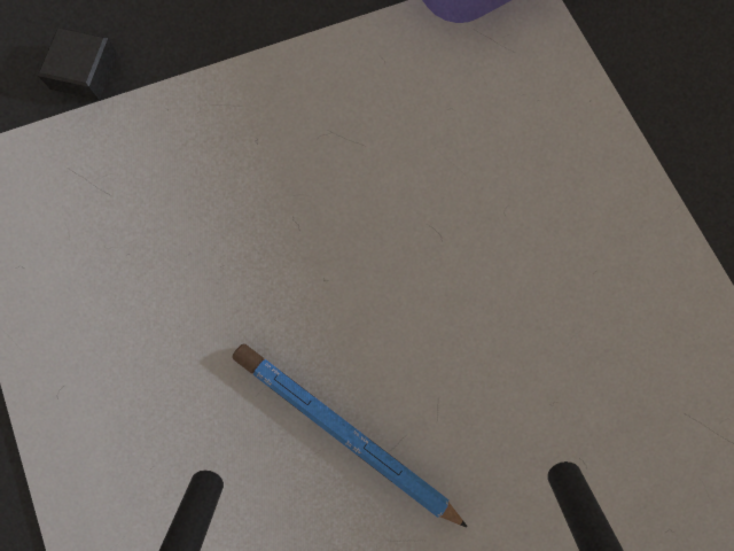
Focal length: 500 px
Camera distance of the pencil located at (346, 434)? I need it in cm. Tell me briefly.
Depth: 22.4cm.
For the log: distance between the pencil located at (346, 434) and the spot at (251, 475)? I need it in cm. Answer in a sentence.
It comes to 4.7cm.
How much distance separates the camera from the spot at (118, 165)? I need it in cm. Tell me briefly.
25.7cm.
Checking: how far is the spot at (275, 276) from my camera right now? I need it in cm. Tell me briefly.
Somewhere near 24.8cm.
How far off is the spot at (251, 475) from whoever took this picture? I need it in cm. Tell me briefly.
Depth: 22.6cm.
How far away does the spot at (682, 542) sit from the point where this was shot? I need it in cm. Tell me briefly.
Depth: 23.0cm.
